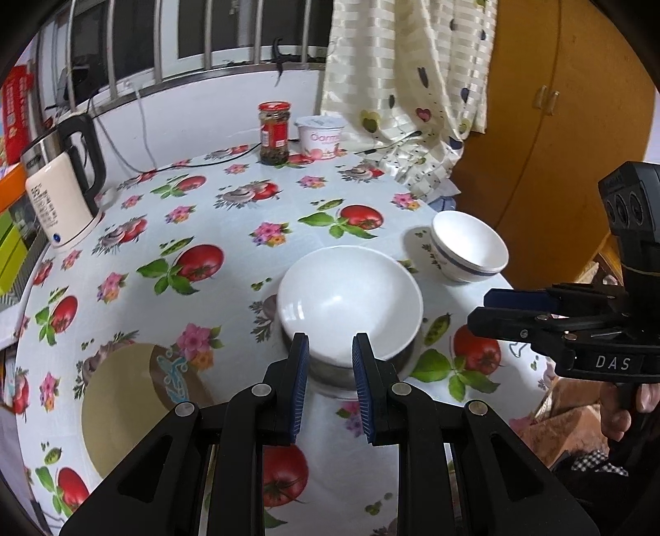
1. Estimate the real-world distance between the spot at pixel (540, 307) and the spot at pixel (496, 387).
approximately 0.127 m
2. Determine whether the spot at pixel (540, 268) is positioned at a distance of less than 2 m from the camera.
yes
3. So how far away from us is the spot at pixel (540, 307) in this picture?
approximately 0.133 m
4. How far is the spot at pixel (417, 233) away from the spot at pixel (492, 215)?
approximately 0.769 m
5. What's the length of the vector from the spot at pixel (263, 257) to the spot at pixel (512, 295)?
approximately 0.272 m
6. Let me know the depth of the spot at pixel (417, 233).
approximately 0.369 m
